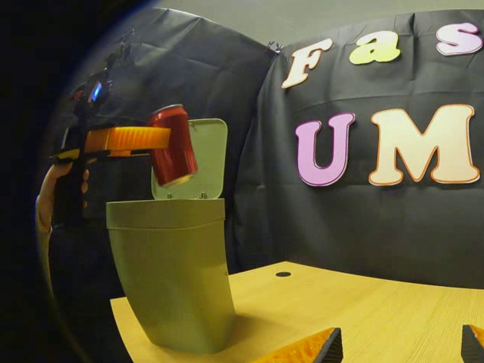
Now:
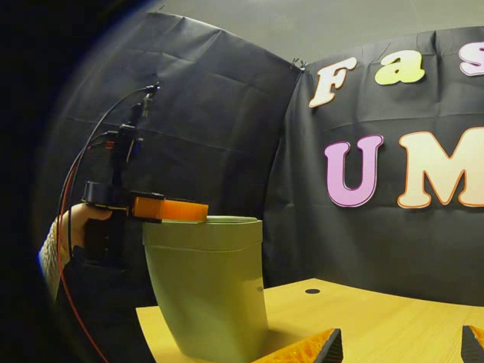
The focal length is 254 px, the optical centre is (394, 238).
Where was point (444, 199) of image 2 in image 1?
[416, 176]
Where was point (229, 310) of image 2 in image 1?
[192, 294]
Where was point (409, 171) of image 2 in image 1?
[380, 148]
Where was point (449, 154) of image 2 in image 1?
[421, 131]
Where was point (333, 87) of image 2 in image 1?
[307, 68]
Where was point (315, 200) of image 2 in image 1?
[286, 180]
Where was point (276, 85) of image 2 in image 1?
[249, 68]
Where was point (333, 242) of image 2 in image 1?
[303, 223]
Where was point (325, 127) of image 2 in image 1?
[297, 107]
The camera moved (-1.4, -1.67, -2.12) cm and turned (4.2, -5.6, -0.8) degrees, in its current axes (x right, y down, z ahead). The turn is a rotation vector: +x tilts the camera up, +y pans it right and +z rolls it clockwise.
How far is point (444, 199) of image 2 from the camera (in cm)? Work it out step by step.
In image 1: (416, 176)
Lens distortion: too large to triangulate
Depth by eye ≈ 76.2 cm
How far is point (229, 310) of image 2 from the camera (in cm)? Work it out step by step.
In image 1: (192, 294)
Lens distortion: too large to triangulate
Depth by eye ≈ 30.4 cm
